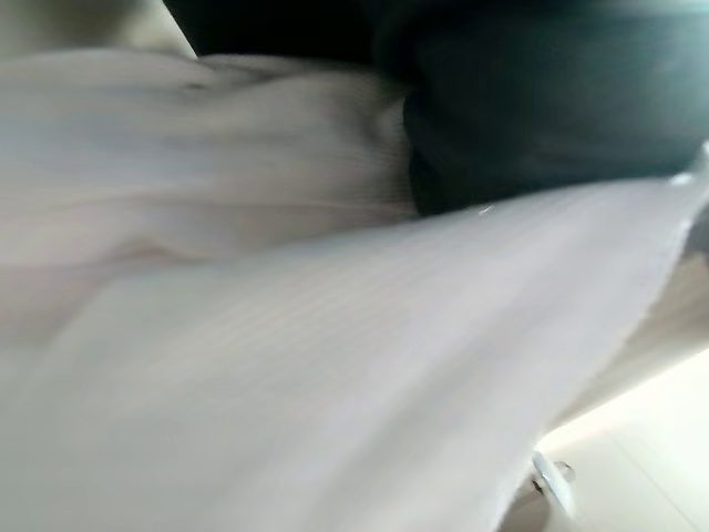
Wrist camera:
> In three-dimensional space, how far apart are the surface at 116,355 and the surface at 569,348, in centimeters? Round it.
8 cm
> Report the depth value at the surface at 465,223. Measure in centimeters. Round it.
6 cm
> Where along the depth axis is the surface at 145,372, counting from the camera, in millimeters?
64 mm
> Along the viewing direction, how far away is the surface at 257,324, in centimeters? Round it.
6 cm
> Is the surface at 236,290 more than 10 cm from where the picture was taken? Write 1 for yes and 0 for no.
0
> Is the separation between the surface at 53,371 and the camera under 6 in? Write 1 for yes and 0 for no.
1
